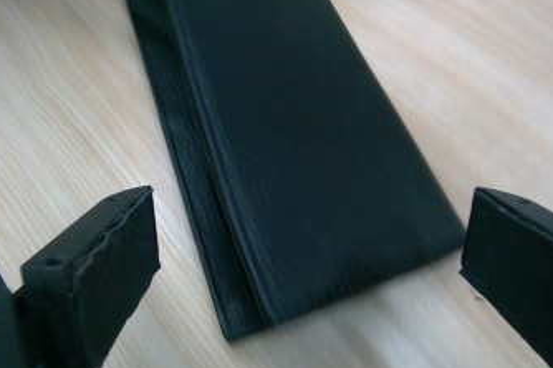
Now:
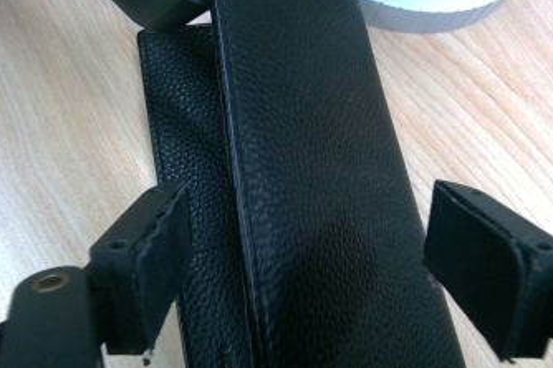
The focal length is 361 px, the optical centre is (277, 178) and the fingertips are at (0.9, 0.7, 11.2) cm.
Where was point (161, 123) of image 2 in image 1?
[148, 37]
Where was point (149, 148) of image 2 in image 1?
[142, 65]
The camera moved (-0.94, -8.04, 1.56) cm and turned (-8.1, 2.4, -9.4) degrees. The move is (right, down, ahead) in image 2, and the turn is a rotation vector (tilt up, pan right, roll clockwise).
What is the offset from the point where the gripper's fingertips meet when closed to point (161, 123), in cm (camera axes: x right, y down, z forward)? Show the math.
Same point in image 1: (148, 37)
Lens distortion: small
Without the rotation = (148, 37) rotated by (8.1, -2.4, 9.4) degrees = (152, -51)
Disparity in y = -51 - 123 = -174 px
Pixels from centre = -51 - 178 = -229 px
Depth = (focal length × move down - pixels from centre × move ahead) / disparity = (361 × (-8.04) - (-229) × 1.56) / (-174) = (-2902.44 - (-357.24)) / (-174) = -2545.2 / (-174) = 14.6 cm
Right of the camera = (x - centre x) × depth / focal length = (161 - 277) × 14.6 / 361 = -4.7 cm
Down from the camera = (y - centre y) × depth / focal length = (123 - 178) × 14.6 / 361 = -2.2 cm
Offset = (right, down, depth) - fingertips = (-4.7, -2.2, 14.6) - (0.9, 0.7, 11.2) = (-5.6, -2.9, 3.4) cm
Is that point where the fingertips would close? no
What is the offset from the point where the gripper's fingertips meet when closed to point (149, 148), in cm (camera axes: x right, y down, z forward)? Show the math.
Same point in image 1: (142, 65)
Lens distortion: small
Without the rotation = (142, 65) rotated by (8.1, -2.4, 9.4) degrees = (142, -20)
Disparity in y = -20 - 148 = -168 px
Pixels from centre = -20 - 178 = -198 px
Depth = (focal length × move down - pixels from centre × move ahead) / disparity = (361 × (-8.04) - (-198) × 1.56) / (-168) = (-2902.44 - (-308.88)) / (-168) = -2593.56 / (-168) = 15.4 cm
Right of the camera = (x - centre x) × depth / focal length = (149 - 277) × 15.4 / 361 = -5.5 cm
Down from the camera = (y - centre y) × depth / focal length = (148 - 178) × 15.4 / 361 = -1.3 cm
Offset = (right, down, depth) - fingertips = (-5.5, -1.3, 15.4) - (0.9, 0.7, 11.2) = (-6.4, -2.0, 4.2) cm
Is that point where the fingertips would close? no
